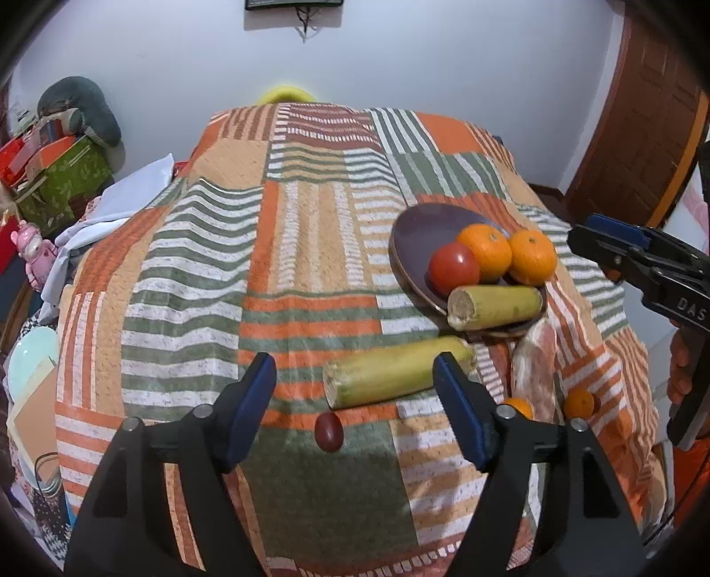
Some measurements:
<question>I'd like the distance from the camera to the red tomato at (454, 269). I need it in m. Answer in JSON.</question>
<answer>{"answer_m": 0.222}</answer>
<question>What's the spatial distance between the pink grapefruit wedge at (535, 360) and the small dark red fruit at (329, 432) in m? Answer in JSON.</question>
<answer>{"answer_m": 0.172}</answer>
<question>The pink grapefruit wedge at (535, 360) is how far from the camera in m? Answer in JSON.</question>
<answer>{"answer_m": 0.185}</answer>
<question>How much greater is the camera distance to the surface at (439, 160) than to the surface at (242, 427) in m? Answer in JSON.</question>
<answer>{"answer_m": 0.363}</answer>
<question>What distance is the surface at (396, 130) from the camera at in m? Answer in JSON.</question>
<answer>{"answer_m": 0.489}</answer>
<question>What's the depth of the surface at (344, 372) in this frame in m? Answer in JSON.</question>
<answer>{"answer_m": 0.167}</answer>
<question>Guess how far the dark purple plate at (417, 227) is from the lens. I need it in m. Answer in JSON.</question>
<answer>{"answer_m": 0.298}</answer>
